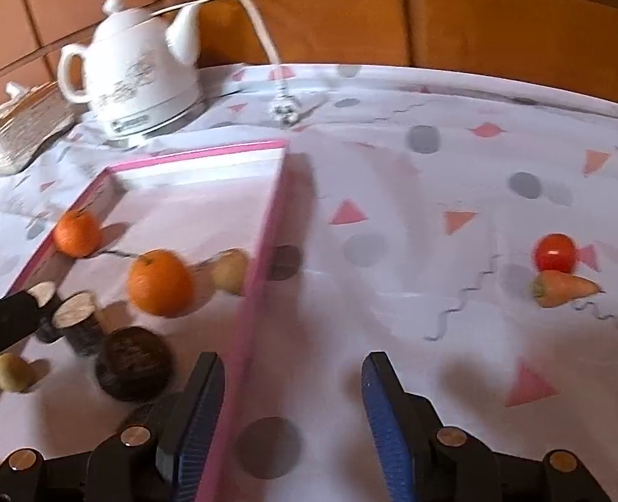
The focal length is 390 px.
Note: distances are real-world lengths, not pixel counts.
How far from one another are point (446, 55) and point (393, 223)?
0.284 metres

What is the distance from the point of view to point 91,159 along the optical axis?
0.431m

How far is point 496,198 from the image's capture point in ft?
0.913

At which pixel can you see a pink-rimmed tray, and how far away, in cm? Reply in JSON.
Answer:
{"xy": [266, 245], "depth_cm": 23.1}

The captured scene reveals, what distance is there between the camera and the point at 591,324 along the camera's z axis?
18.4 cm

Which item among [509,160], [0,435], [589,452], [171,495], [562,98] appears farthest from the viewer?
[562,98]

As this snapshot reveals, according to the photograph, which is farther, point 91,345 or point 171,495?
point 91,345

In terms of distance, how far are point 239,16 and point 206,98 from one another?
0.423ft

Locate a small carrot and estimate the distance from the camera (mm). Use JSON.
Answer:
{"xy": [563, 288], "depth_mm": 191}

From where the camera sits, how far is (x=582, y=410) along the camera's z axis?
0.148 metres

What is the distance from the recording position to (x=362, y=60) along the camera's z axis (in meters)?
0.457

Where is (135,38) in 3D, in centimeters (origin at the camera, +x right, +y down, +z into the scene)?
(-20.1, -25.2, 37.9)

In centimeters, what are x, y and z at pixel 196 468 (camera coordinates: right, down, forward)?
(-2.6, 5.2, 8.0)

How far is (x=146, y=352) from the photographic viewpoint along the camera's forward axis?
0.581 feet

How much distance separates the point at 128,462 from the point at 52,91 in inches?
27.35

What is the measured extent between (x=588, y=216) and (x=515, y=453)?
20.4cm

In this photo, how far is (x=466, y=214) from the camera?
26.7 centimetres

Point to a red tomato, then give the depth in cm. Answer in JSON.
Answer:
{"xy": [555, 252], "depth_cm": 20.5}

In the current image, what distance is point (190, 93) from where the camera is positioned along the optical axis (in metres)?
0.459
